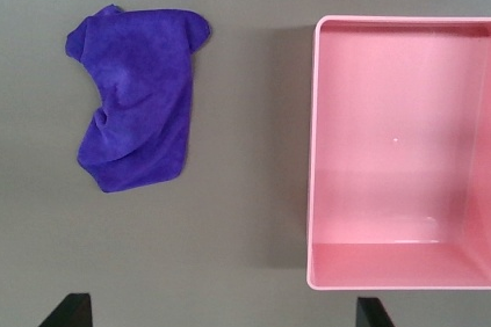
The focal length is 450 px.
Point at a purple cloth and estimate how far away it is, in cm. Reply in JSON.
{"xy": [135, 52], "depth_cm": 54.8}
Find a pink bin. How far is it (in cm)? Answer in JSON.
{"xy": [424, 100], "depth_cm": 58.3}
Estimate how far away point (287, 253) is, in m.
0.645
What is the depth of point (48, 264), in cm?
65.1
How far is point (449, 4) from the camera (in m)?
0.553
